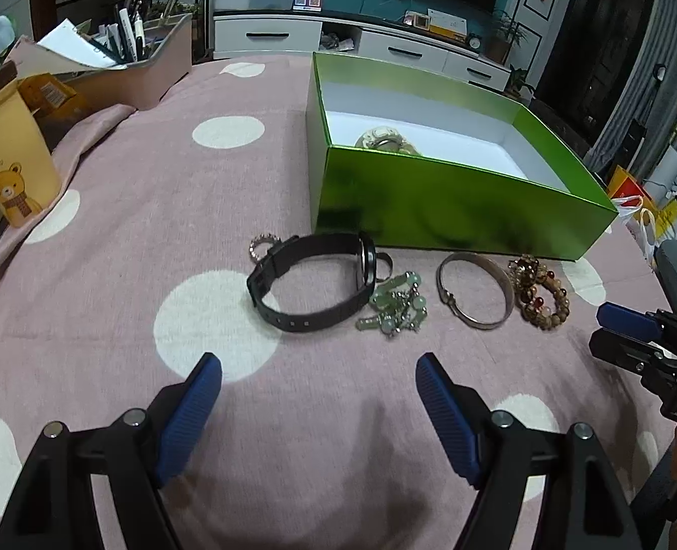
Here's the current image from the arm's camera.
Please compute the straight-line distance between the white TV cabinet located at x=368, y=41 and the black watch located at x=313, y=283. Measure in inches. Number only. 73.0
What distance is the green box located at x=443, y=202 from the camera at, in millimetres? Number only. 176
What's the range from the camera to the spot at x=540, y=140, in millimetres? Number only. 286
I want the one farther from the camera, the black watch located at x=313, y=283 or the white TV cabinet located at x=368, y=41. white TV cabinet
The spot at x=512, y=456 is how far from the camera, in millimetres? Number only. 58
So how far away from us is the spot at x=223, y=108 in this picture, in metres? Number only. 0.293
